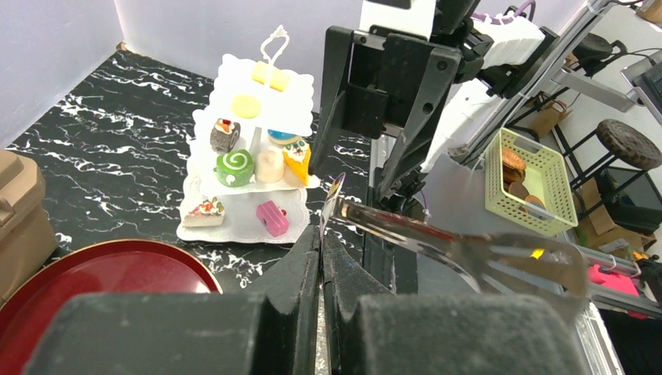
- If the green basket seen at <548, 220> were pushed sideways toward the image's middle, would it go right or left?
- left
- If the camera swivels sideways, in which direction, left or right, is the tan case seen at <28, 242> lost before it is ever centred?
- right
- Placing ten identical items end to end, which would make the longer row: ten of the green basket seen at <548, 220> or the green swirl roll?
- the green basket
